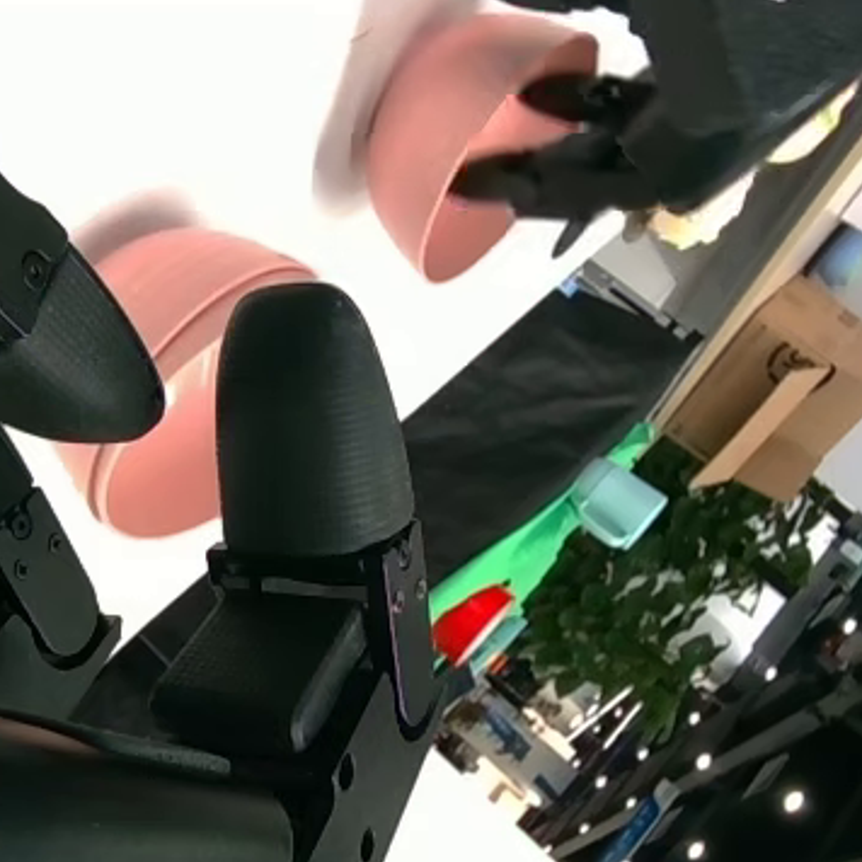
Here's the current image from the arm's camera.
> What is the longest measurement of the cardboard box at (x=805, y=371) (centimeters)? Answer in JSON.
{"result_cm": 46.8}
